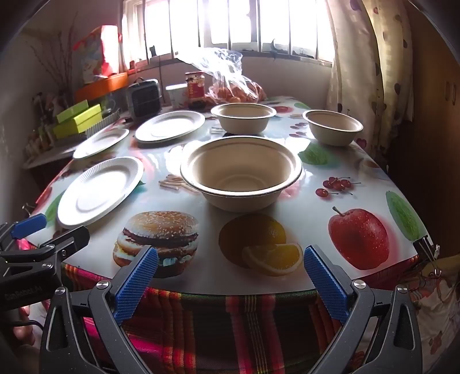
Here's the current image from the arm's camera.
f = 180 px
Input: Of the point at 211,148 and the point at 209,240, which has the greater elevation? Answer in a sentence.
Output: The point at 211,148 is higher.
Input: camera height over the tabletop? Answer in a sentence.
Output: The camera is at 5.6 in.
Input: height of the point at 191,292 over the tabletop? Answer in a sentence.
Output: Its height is 0.0 in.
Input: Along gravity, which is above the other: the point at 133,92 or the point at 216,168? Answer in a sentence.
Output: It's the point at 133,92.
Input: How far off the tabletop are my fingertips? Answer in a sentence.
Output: I'd estimate 1.1 in.
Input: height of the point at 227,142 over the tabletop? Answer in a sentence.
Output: Its height is 1.5 in.
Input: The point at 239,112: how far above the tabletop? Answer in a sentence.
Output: It's 1.2 in up.
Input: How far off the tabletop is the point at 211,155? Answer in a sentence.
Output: Its height is 1.2 in.
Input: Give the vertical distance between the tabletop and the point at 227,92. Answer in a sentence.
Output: Its height is 1.9 in.
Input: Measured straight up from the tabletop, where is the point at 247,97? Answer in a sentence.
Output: It's 1.1 in up.
